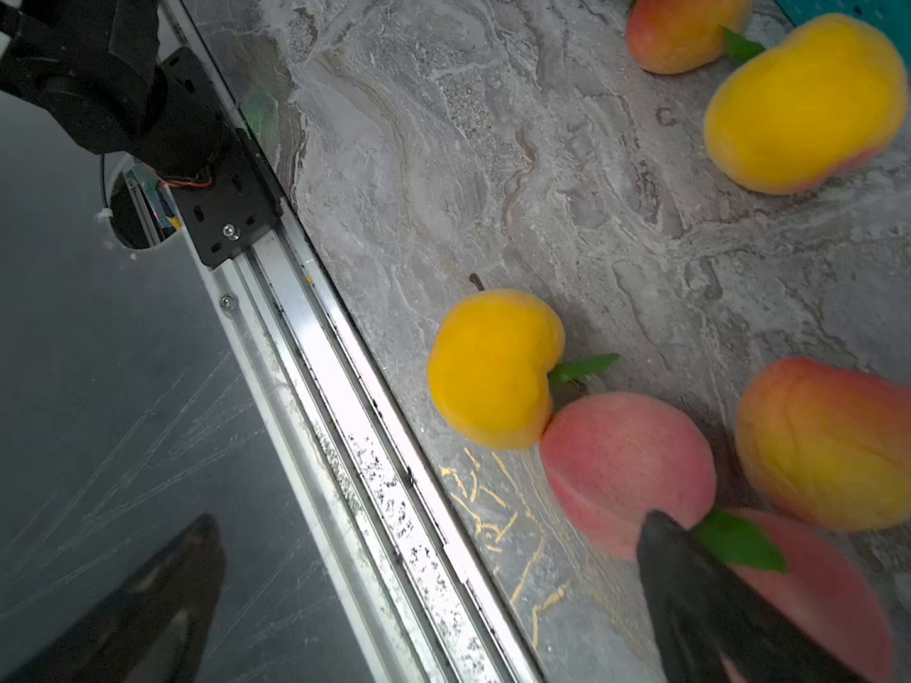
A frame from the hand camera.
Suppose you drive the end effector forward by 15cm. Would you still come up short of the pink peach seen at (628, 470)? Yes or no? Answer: No
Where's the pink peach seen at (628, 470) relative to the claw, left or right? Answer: Right
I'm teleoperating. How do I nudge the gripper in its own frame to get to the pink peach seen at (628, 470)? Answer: 8.2cm right, then 5.5cm down, then 6.9cm forward
